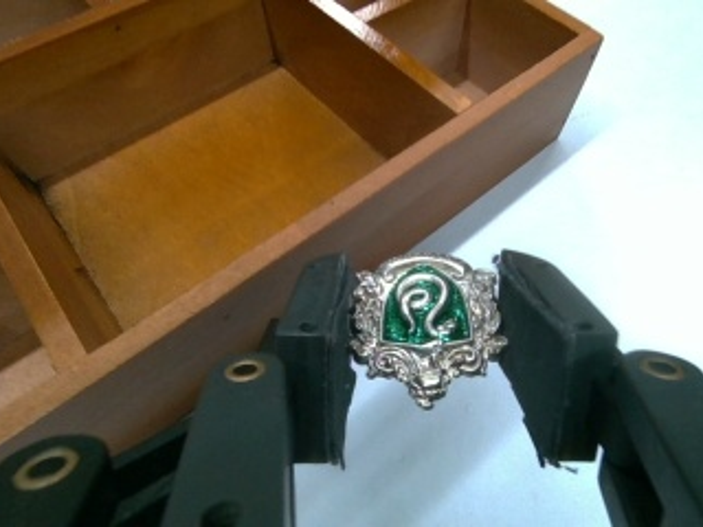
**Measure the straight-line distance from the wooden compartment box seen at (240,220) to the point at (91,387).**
0.092 metres

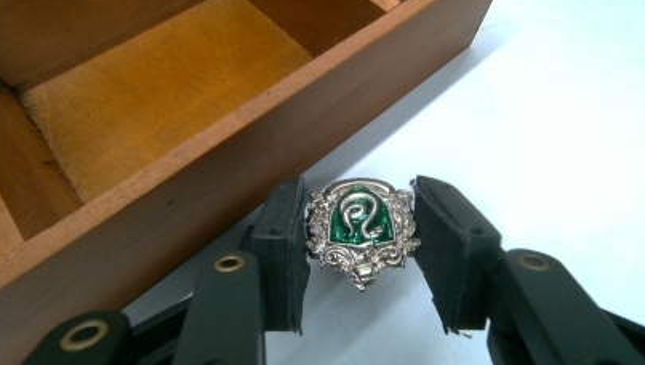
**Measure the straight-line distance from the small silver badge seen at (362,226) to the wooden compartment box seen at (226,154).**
0.043 metres

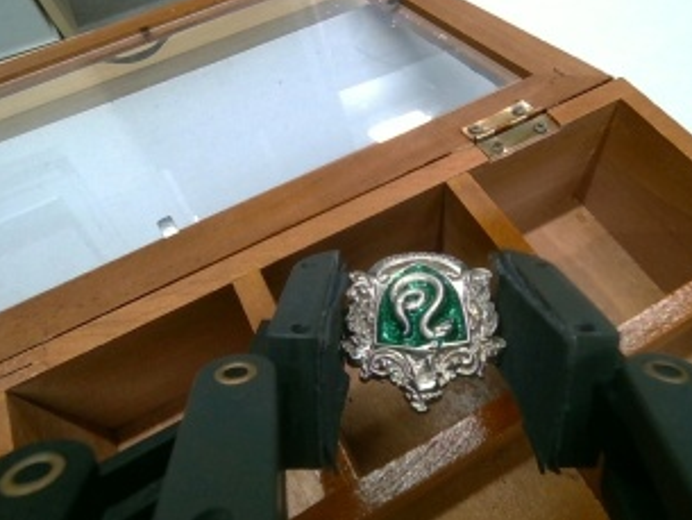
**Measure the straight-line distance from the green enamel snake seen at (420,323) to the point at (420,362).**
0.007 metres

